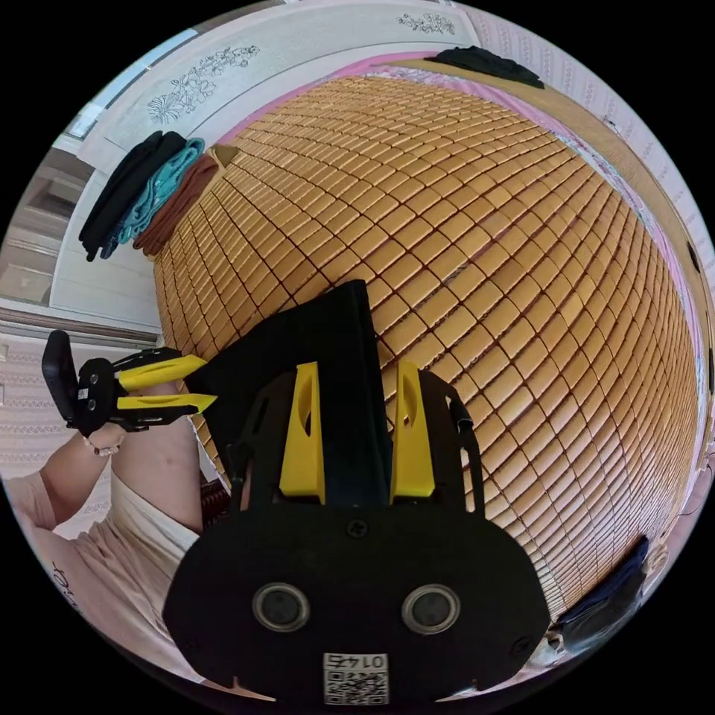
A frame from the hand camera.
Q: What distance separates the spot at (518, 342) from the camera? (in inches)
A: About 7.0 inches
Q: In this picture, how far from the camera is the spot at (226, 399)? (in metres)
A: About 0.239 metres
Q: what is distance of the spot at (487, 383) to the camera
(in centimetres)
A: About 18.6 centimetres
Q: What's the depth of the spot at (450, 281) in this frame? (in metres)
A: About 0.196 metres
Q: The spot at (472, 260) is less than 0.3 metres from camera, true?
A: Yes
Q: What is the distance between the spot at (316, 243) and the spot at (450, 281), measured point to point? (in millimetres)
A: About 168 millimetres
